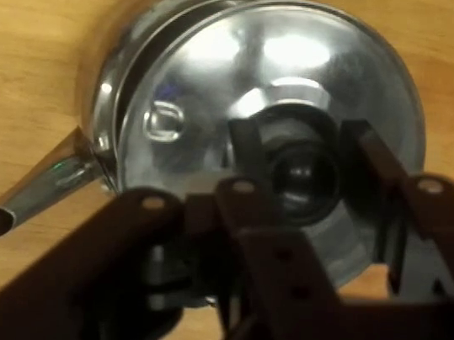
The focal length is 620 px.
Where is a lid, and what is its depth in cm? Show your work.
Position in the image: (282, 51)
Edges: (127, 107), (410, 78)
Size in the image = √((410 − 127)² + (107 − 78)²) = 284 px
Physical size ≈ 8.3 cm
Depth = focal length × physical size / size in the image = 620 × 8.3 / 284 = 18.1 cm
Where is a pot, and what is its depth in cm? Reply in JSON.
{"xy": [211, 51], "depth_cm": 17.3}
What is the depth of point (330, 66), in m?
0.177
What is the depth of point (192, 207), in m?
0.128
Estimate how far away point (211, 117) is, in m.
0.175
